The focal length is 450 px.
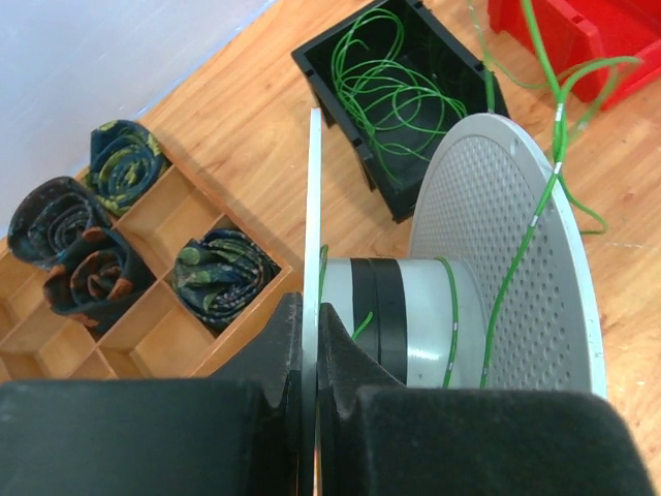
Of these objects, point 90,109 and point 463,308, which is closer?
point 463,308

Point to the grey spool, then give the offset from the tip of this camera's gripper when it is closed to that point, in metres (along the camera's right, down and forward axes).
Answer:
[496, 259], offset (0.061, -0.016, -0.001)

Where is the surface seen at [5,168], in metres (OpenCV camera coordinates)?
(-0.364, -0.089, 0.481)

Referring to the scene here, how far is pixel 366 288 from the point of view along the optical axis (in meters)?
0.162

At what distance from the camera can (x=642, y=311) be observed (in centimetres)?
34.1

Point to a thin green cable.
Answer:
(543, 199)

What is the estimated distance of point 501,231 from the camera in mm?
146

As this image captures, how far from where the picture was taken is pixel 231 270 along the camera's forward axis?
371mm

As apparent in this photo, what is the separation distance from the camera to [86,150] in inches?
20.86

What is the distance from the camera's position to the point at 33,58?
1.394 ft

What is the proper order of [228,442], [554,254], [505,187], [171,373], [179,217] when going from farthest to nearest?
1. [179,217]
2. [171,373]
3. [505,187]
4. [554,254]
5. [228,442]

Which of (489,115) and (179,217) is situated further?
(179,217)

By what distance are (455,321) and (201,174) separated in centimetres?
39.4

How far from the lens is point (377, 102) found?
45.8 cm

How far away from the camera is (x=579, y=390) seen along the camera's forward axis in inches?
3.98

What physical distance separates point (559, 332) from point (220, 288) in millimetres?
295

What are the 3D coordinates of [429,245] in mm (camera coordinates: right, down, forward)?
(46, -1, 212)

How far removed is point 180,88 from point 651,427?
56.6 centimetres

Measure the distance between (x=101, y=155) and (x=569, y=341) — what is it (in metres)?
0.475
